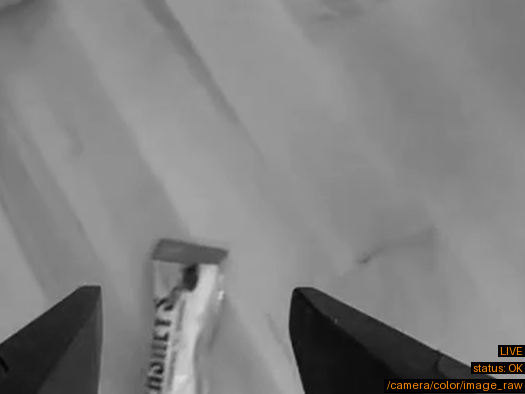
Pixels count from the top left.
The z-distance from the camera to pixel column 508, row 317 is 9 inches.
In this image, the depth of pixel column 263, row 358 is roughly 9 inches.
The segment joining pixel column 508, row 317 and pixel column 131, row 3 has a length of 9 inches.
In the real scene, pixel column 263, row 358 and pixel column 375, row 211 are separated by 3 inches, point to point.
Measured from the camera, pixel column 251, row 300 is 9 inches away.
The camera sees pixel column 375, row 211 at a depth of 9 inches.
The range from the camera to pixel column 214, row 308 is 9 inches.
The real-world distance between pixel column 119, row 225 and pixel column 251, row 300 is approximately 3 inches.
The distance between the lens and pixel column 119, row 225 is 9 inches.
